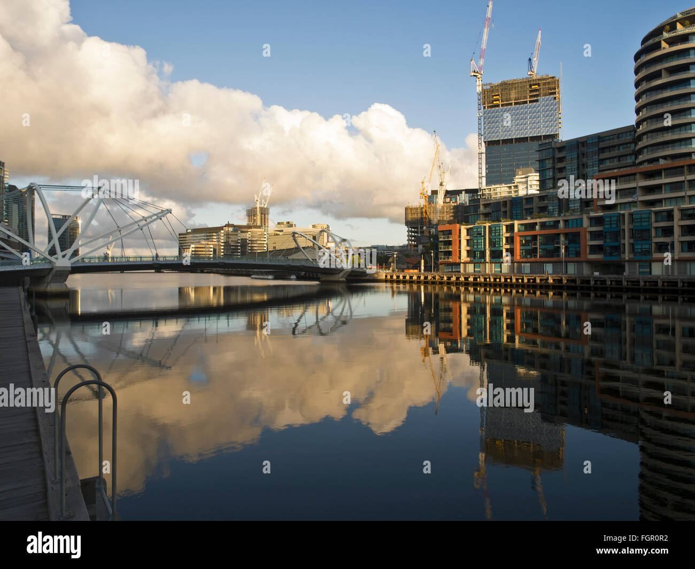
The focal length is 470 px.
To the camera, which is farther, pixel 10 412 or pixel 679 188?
pixel 679 188

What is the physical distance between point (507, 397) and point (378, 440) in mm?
7441

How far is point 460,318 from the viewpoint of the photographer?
1964 inches

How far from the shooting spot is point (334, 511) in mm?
10883

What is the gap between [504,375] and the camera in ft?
79.2

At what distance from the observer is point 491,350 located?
31.0 meters

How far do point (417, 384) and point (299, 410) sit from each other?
263 inches

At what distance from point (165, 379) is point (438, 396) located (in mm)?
13600

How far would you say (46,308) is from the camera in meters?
61.2

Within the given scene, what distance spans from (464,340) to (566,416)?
58.9ft

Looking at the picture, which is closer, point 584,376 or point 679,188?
point 584,376

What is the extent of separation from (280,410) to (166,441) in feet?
15.5

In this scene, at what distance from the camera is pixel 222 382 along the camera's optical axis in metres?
23.2

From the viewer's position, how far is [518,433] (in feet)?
52.7

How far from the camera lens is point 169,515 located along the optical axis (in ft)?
35.0

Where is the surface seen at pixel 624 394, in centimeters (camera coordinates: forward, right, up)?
(2041, 1196, -474)

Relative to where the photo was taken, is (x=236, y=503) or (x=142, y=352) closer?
(x=236, y=503)

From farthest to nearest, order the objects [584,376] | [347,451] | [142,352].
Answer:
[142,352] > [584,376] > [347,451]

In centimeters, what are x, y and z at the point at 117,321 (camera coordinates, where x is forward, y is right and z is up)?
(4888, -2377, -387)

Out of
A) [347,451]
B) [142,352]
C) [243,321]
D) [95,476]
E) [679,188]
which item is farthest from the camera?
[679,188]

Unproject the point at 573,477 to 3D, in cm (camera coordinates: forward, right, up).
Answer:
(1271, 608, -520)

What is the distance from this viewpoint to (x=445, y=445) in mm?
15023

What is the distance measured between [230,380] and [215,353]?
8012 millimetres
